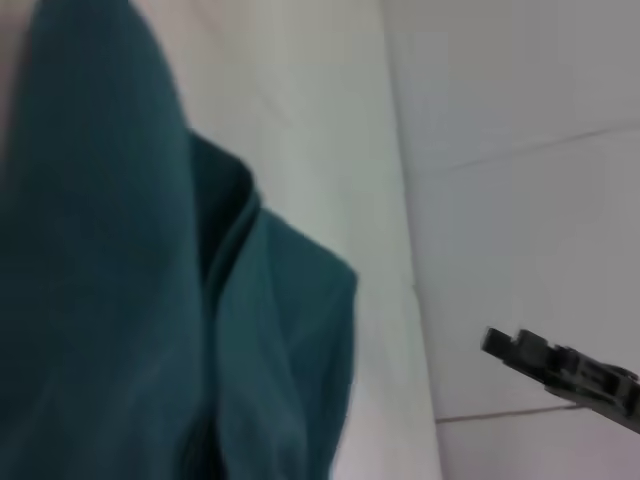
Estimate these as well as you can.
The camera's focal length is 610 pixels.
**Question:** Tell me how much more distant point (502, 295) is than point (294, 146). In mm, please. No need to be exact.
**Answer:** 335 mm

**Question:** What's the range from the camera to point (526, 248) in mm? No need to be exact.
**Answer:** 885 mm

**Question:** Need depth of point (261, 136) from the camera. In mm, please. No need to be exact.
**Answer:** 470 mm

**Question:** Given point (266, 186) and point (312, 227), return the one closer to the camera.
**Answer:** point (266, 186)

**Question:** I'd like to know the distance between point (266, 186) and point (502, 295). In mm, please. No need to be exact.
**Answer:** 529 mm

**Question:** What is the distance between point (312, 227) and point (261, 136), measured point to point in mm? No need to be exact.
**Answer:** 105 mm

